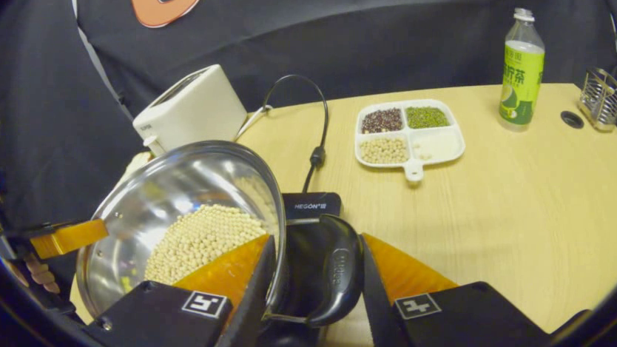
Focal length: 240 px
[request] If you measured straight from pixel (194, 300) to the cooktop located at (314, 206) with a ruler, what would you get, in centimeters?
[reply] Straight line: 18.1 centimetres.
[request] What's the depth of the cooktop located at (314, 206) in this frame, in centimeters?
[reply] Approximately 24.5 centimetres.
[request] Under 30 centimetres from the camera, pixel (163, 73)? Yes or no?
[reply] no
